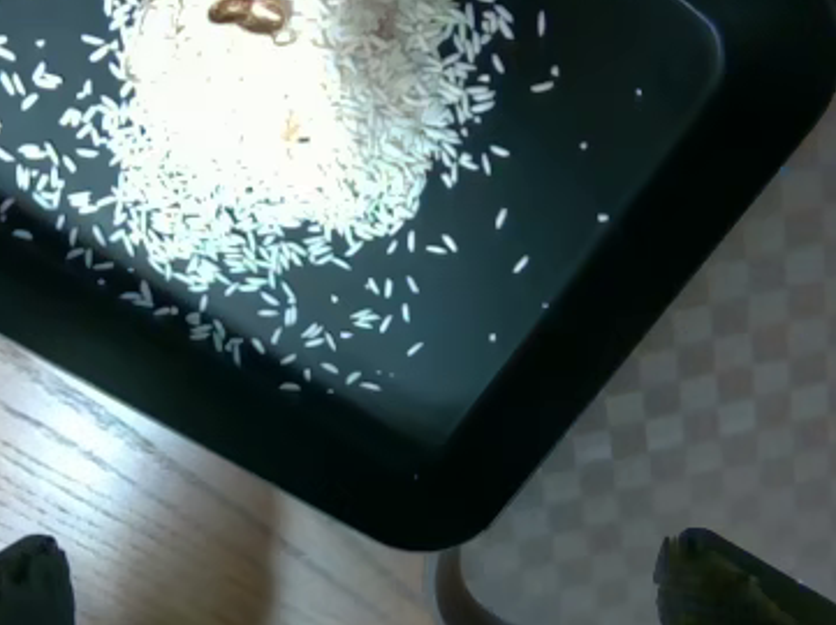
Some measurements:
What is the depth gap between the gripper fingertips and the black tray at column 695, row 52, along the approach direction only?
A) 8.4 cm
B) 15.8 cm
B) 15.8 cm
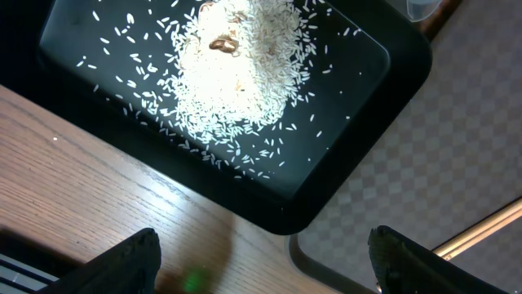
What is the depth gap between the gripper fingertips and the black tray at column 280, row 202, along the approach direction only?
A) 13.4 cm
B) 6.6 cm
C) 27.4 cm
A) 13.4 cm
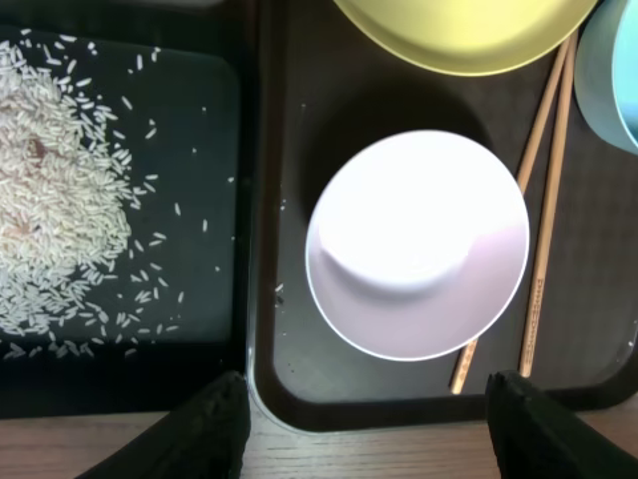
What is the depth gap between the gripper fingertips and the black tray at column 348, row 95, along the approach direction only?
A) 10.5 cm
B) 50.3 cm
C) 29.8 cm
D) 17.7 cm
D) 17.7 cm
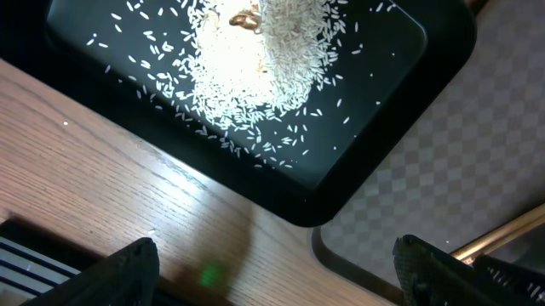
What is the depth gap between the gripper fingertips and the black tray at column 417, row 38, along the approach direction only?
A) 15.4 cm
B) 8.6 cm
A) 15.4 cm
